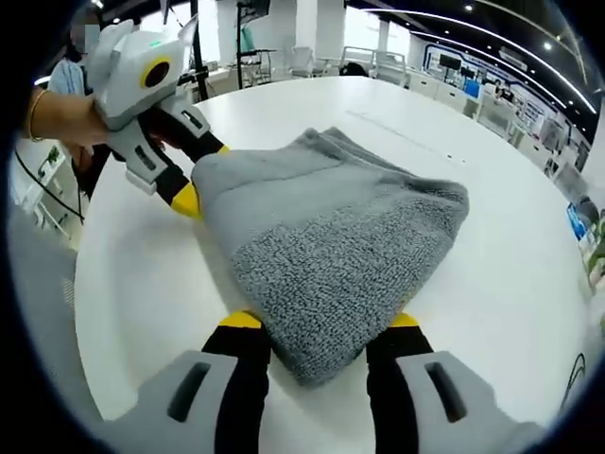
dist the towel located at (331, 237) to the spot at (308, 371) (cm) = 7.1
the towel located at (331, 237) vs the spot at (373, 92) nearer = towel located at (331, 237)
est. distance the spot at (298, 83) to the spot at (177, 351) (cm) = 78.3
estimated depth of the spot at (298, 83) (cm) = 60.6
front-most of the spot at (198, 120), the spot at (177, 351) = spot at (177, 351)
Distance (the spot at (343, 78), the spot at (373, 92)) (cm) = 30.4
